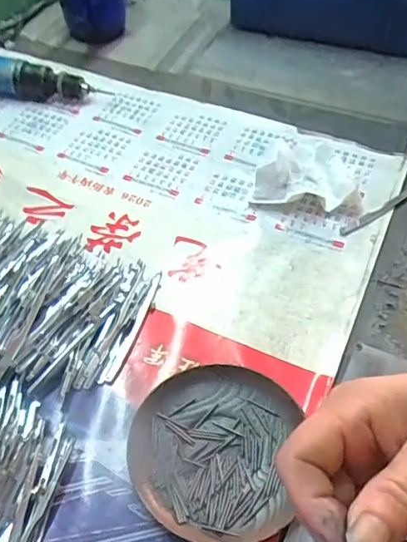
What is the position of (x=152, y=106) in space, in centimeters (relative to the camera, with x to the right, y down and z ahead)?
(-6.1, -19.2, 57.3)

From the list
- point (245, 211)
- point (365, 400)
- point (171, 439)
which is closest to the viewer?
point (365, 400)

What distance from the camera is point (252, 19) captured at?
673 millimetres

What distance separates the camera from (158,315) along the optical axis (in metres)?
0.39

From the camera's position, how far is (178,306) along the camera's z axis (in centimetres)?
39.2

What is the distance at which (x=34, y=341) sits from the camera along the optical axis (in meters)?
0.34

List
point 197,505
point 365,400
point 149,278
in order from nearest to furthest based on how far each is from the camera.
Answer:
point 365,400 → point 197,505 → point 149,278

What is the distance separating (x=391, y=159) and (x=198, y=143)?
0.654 ft

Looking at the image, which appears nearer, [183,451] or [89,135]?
[183,451]

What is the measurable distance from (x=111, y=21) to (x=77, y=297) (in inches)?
18.51

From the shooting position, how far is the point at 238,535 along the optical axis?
0.893 feet

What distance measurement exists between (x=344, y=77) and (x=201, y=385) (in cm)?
45.7

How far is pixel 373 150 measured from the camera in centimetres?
51.9

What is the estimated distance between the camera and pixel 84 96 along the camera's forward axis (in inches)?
22.52

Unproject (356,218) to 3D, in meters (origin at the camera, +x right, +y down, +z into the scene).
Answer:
(0.139, -0.047, 0.453)

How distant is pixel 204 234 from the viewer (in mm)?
444

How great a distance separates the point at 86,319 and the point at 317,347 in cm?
17.8

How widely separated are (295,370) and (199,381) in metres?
0.07

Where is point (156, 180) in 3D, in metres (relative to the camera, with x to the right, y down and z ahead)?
(-0.048, -0.091, 0.492)

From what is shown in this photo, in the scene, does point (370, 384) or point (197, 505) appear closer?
point (370, 384)

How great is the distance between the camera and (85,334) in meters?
0.36

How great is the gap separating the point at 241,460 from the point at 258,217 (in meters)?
0.23

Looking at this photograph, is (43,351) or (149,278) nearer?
(43,351)
